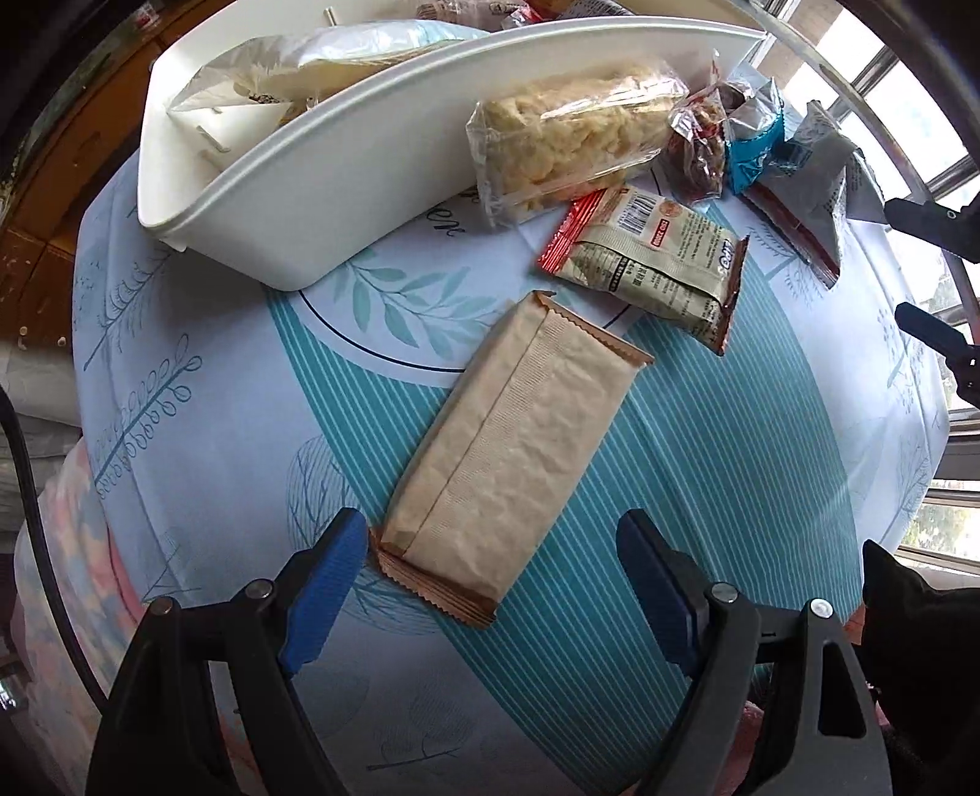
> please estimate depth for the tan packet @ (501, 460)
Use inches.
approximately 5.3 in
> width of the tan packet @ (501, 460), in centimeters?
approximately 5.8 cm
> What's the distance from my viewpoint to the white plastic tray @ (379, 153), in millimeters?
approximately 98 mm
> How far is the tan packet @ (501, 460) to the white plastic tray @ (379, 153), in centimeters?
approximately 11.5 cm
